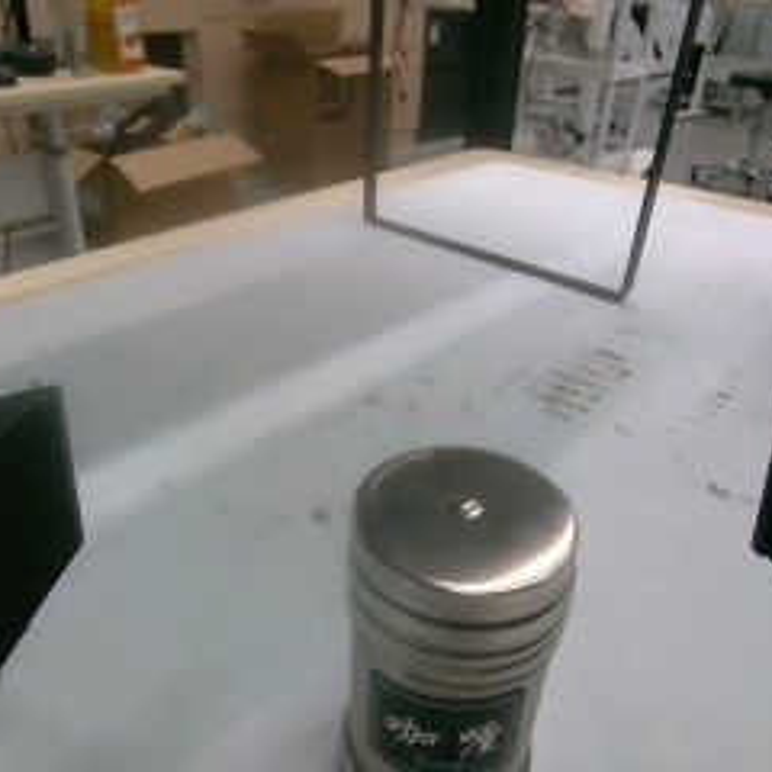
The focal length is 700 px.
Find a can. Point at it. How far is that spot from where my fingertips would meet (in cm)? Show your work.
Where the fingertips would meet: pixel (405, 433), depth ≈ 11.4 cm
Can: pixel (461, 606), depth ≈ 11.0 cm
Ahead = object depth − fingertip depth = 11.0 − 11.4 = -0.4 cm
Right of the fingertips ≈ 0.9 cm
Down from the fingertips ≈ 2.7 cm
Total distance = √(ahead² + right² + down²) = √((-0.4)² + 0.9² + 2.7²) = 2.9 cm
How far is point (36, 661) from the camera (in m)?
0.189
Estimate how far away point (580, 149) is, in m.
2.714
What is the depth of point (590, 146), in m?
2.654
